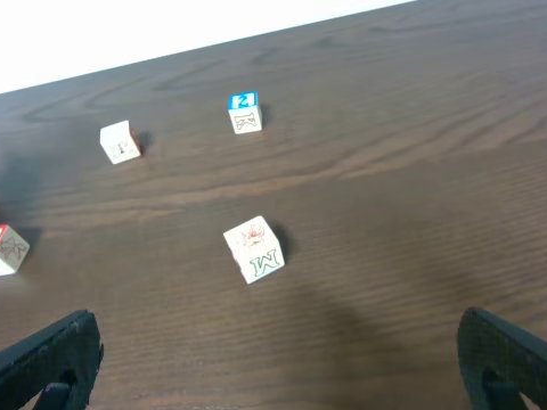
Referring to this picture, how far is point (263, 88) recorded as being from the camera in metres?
0.447

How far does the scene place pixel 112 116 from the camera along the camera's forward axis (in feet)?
1.509

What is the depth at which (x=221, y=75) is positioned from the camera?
0.486 metres

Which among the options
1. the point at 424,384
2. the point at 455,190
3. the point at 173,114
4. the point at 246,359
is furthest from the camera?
the point at 173,114

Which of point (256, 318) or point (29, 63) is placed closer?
point (256, 318)

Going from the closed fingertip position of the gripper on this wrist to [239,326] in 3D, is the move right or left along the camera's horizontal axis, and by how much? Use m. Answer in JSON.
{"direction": "left", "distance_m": 0.022}

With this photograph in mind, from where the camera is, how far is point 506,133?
1.063 ft

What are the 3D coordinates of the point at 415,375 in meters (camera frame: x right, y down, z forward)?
(0.079, 0.095, 0.205)

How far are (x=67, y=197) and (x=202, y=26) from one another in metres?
0.337

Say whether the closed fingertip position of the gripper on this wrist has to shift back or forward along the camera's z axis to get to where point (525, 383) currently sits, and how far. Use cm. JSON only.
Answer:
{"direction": "back", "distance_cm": 2.9}

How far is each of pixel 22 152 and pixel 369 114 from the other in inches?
15.98

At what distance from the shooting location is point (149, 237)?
31.0 centimetres

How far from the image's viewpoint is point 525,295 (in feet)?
0.736

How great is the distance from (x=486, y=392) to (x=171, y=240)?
259mm

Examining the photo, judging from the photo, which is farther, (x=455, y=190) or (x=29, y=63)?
(x=29, y=63)

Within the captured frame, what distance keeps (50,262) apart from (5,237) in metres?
0.041

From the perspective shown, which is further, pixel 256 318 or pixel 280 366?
pixel 256 318

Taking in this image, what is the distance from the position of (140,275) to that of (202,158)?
5.35 inches

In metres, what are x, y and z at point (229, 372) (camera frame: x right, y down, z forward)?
(-0.027, 0.101, 0.223)

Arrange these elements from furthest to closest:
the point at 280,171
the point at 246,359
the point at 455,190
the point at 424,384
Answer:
the point at 280,171
the point at 455,190
the point at 246,359
the point at 424,384

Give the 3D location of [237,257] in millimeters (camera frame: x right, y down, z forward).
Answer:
(-24, 36, 250)

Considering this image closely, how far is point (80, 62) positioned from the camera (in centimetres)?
57.2

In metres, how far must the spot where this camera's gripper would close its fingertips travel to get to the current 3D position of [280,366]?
0.140

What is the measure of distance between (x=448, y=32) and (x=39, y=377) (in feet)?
1.767

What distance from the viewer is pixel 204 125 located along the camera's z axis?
41.1 centimetres

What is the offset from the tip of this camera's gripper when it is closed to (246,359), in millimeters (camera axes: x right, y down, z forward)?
(-16, 60, 132)

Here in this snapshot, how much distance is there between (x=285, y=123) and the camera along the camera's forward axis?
0.389 m
